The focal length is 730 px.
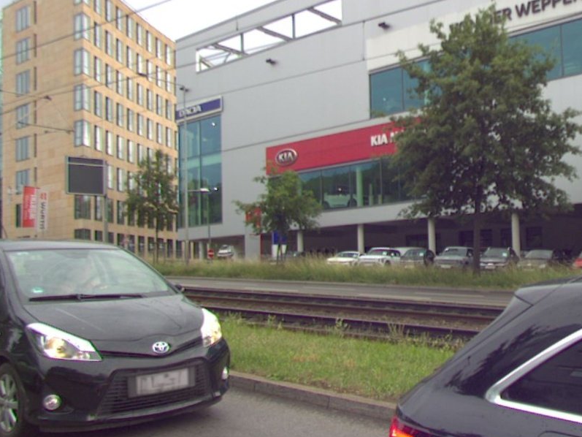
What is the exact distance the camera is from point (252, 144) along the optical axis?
56695 mm

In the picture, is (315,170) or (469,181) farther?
(315,170)

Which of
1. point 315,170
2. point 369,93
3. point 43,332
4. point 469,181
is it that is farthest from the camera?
point 315,170

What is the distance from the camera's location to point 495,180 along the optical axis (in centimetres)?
2728

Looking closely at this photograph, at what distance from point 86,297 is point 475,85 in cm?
2181

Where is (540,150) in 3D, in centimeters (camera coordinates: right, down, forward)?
(963, -258, 2710)

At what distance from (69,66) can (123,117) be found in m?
8.95

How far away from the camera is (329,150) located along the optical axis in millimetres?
50037

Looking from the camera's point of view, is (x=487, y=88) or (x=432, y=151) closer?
(x=432, y=151)

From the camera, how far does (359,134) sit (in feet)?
157

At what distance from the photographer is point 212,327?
6.39 meters

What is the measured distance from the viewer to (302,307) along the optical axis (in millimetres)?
17254

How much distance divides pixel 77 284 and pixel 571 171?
2733 centimetres

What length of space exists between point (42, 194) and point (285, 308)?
200 ft

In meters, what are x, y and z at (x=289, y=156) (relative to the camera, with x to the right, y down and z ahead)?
(0.00, -4.33, 53.38)

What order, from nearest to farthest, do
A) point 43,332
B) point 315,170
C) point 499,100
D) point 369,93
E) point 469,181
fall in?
point 43,332
point 499,100
point 469,181
point 369,93
point 315,170

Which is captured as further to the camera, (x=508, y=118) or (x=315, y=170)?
(x=315, y=170)

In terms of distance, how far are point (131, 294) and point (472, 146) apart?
21969mm

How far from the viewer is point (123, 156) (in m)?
84.2

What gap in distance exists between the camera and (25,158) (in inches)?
3278

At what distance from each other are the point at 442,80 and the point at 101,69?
56.1m

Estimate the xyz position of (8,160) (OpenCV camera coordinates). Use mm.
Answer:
(-30134, -6112, 86136)

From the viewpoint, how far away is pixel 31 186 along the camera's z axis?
269 ft
